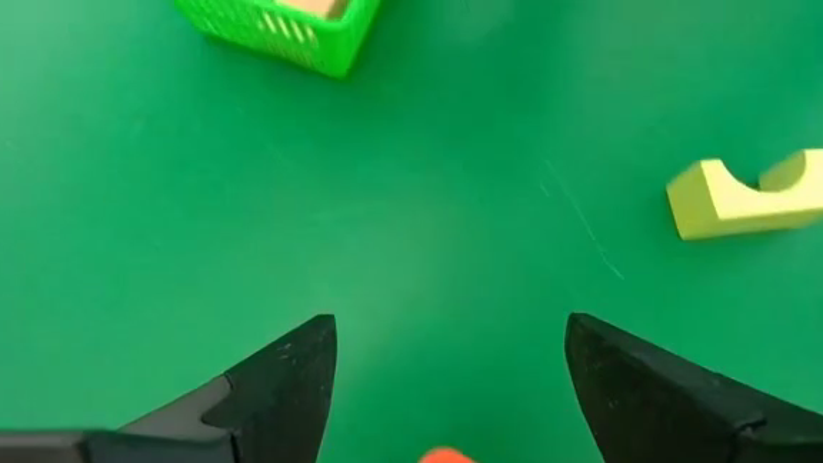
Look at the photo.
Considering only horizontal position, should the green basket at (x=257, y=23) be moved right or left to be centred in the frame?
Right.
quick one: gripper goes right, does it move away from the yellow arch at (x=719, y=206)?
No.
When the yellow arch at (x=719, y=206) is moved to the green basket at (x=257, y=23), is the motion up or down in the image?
Up.
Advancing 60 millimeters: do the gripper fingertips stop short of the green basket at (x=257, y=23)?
Yes.
